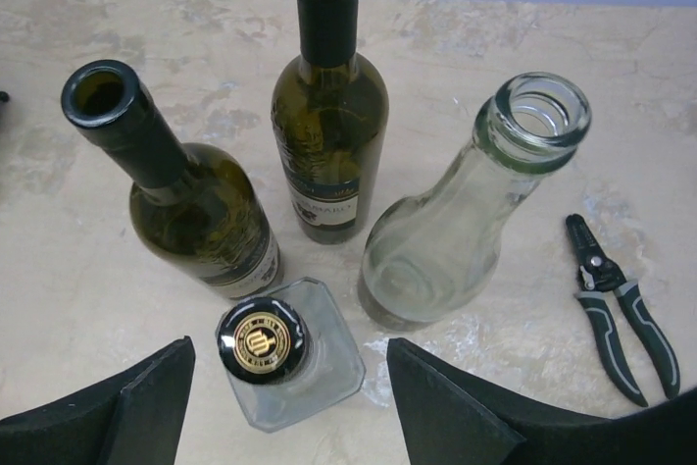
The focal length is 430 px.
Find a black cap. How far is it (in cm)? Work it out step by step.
Position in the image: (262, 331)
Edge pixels: (218, 340), (309, 340)
Apparent size = 309 − 218 = 91 px
Physical size ≈ 2.9 cm
Distance = focal length × physical size / apparent size = 430 × 2.9 / 91 = 13.7 cm
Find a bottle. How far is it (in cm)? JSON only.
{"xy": [330, 105], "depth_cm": 23.6}
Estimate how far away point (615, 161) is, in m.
0.43
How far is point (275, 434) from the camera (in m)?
0.38
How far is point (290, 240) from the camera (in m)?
0.43
